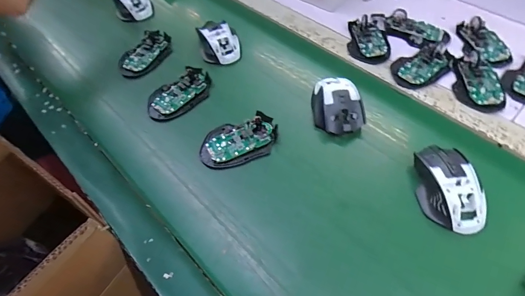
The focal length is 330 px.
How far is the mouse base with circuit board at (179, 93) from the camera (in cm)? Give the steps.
Edge pixels: (150, 117), (207, 72)
Physical size ≈ 11.9 cm
Size in pixels = √((207 − 150)² + (117 − 72)²) = 73 px
Distance = focal length × physical size ÷ size in pixels = 330 × 11.9 ÷ 73 = 53.8 cm
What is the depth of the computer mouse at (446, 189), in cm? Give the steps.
Edge pixels: (429, 145), (467, 235)
Physical size ≈ 12.1 cm
Size in pixels = √((467 − 429)² + (235 − 145)²) = 98 px
Distance = focal length × physical size ÷ size in pixels = 330 × 12.1 ÷ 98 = 40.7 cm
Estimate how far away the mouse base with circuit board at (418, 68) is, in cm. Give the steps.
Edge pixels: (396, 82), (452, 55)
Physical size ≈ 10.4 cm
Size in pixels = √((452 − 396)² + (82 − 55)²) = 62 px
Distance = focal length × physical size ÷ size in pixels = 330 × 10.4 ÷ 62 = 55.4 cm
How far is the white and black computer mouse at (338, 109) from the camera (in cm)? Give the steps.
Edge pixels: (337, 77), (337, 135)
Physical size ≈ 8.7 cm
Size in pixels = 135 − 77 = 58 px
Distance = focal length × physical size ÷ size in pixels = 330 × 8.7 ÷ 58 = 49.5 cm
